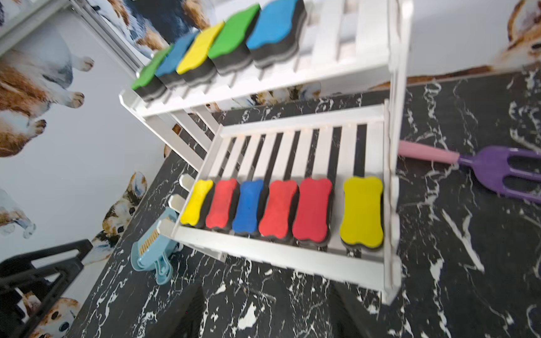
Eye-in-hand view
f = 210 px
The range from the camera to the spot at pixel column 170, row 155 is 71.5 cm.
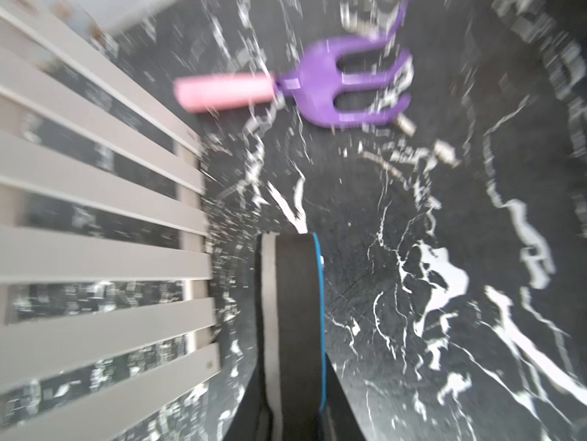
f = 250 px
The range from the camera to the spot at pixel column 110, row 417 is 12.2 cm.
